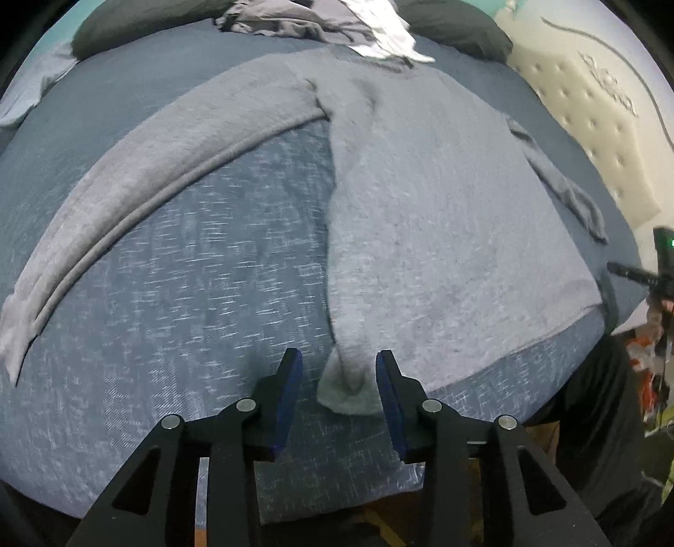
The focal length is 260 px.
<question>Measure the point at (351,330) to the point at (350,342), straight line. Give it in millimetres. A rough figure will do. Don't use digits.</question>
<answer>Nine millimetres</answer>
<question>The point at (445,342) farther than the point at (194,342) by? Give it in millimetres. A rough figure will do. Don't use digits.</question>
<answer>Forty-three millimetres</answer>
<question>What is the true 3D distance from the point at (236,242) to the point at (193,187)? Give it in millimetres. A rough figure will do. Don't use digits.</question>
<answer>Eighty millimetres</answer>
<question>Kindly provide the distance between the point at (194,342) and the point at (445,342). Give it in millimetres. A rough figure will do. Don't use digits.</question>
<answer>One hundred ninety-eight millimetres</answer>
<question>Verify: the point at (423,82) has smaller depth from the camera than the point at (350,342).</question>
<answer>No</answer>
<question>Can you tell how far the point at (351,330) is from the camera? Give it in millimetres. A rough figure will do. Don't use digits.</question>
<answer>One hundred eighty-nine millimetres</answer>
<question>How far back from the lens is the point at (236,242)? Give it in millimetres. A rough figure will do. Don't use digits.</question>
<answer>Two hundred three millimetres</answer>
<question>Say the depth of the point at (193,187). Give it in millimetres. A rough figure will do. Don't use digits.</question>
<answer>Two hundred eight millimetres</answer>
